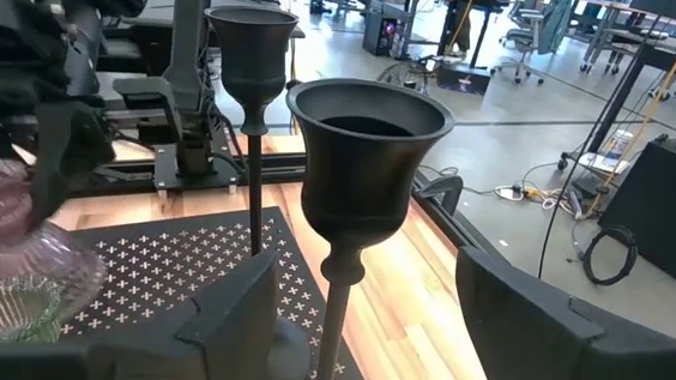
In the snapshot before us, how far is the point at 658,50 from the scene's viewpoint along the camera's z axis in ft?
7.66

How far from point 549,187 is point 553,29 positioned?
10.169 feet

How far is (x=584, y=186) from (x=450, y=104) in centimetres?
158.2

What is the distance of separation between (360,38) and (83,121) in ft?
17.95

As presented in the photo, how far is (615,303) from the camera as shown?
5.843 ft

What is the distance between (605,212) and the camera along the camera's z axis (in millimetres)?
2226

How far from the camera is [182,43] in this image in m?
0.53

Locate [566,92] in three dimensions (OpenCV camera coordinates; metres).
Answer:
(2.765, -1.175, 4.723)

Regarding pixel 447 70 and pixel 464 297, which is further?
pixel 447 70

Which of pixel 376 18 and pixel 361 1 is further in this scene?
pixel 361 1

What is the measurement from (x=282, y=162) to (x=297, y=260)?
255 mm

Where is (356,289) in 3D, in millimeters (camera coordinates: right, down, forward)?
(24, 128, 498)

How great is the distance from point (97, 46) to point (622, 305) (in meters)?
2.20

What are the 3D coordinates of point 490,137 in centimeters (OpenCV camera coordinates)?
(127.8, -44.0, 326.8)

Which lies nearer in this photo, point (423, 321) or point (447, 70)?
point (423, 321)

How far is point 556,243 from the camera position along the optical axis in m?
2.13

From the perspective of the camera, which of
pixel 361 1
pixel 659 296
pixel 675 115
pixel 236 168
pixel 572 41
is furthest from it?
pixel 572 41

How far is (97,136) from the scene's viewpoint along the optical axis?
265 millimetres

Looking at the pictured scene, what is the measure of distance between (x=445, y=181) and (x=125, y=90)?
0.55m

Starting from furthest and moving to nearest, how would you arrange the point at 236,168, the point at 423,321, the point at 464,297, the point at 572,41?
the point at 572,41, the point at 236,168, the point at 423,321, the point at 464,297

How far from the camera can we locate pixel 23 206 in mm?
219

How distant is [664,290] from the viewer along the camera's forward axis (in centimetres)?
190.8

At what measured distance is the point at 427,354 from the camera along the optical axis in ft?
1.41
